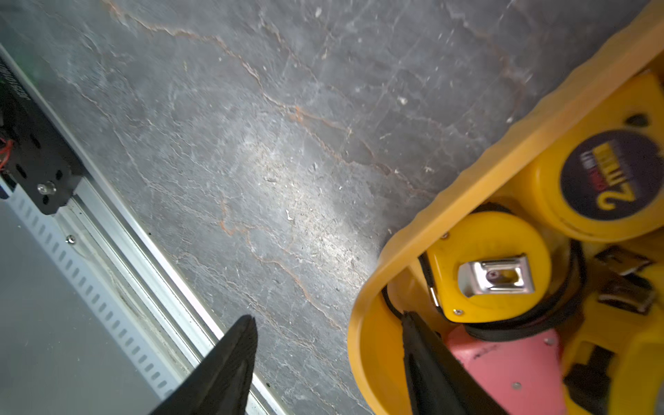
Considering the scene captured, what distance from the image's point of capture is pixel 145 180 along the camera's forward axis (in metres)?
0.196

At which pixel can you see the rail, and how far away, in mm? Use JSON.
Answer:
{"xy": [134, 259], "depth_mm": 217}

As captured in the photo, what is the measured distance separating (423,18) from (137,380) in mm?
400

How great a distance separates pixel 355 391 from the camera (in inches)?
7.37

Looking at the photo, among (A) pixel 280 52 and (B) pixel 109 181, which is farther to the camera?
(B) pixel 109 181

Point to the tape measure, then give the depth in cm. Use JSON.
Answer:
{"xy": [489, 265], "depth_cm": 11.8}

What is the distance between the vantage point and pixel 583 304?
0.382ft

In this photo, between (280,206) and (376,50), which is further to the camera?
(280,206)

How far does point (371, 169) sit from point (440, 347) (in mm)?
101

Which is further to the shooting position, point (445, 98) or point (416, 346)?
point (445, 98)

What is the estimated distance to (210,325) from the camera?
21.1cm

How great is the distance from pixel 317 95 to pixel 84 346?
36.4cm

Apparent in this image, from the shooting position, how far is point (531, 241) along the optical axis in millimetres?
114

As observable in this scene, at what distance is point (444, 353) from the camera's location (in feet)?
0.212

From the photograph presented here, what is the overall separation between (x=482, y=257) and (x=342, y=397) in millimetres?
159

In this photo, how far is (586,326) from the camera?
110 mm

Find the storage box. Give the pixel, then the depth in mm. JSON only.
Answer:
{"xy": [467, 194], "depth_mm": 80}

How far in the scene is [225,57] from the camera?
0.158m

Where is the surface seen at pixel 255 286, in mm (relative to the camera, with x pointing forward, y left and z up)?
(190, 59, -64)

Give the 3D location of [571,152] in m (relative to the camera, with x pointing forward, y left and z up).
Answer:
(0.099, -0.105, 0.020)
